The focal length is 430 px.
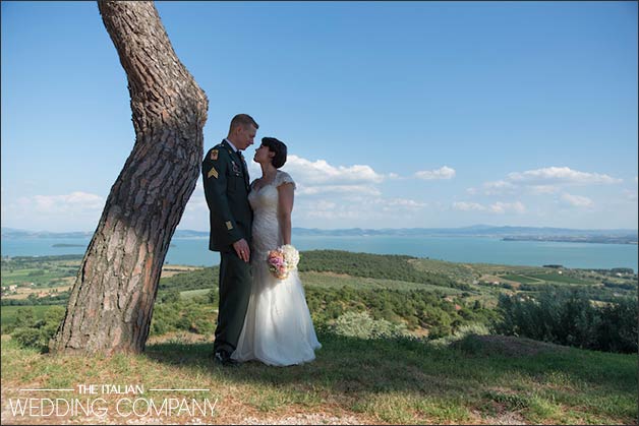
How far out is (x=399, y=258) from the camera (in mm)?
28391

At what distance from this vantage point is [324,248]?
24.9 metres

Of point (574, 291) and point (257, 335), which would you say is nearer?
point (257, 335)

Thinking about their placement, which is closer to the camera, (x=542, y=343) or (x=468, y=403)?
(x=468, y=403)

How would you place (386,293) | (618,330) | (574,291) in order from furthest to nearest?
(386,293) > (574,291) > (618,330)

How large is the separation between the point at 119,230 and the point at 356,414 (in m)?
3.14

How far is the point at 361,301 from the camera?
48.0 feet

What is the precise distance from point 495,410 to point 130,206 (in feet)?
13.5

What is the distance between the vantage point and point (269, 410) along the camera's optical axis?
3.39 metres

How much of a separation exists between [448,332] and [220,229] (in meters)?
6.32

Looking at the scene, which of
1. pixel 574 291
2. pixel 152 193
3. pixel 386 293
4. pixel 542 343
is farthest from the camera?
pixel 386 293

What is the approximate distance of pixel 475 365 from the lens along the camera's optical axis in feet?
17.4

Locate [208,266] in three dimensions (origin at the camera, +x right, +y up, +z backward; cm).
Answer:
(-695, -336, -2686)

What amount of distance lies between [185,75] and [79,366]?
3.50m

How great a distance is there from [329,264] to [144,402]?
18.8 metres

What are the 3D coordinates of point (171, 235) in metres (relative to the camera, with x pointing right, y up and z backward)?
(-1.76, -0.27, -5.11)

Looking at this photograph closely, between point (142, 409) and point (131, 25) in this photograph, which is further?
point (131, 25)

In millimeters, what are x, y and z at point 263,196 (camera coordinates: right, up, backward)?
(-671, 194, -5121)

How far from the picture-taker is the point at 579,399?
3977mm

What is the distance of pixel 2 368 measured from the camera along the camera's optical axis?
12.8 ft

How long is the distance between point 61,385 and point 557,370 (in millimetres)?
5344

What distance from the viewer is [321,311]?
12.6 meters

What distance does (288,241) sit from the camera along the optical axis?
525 cm
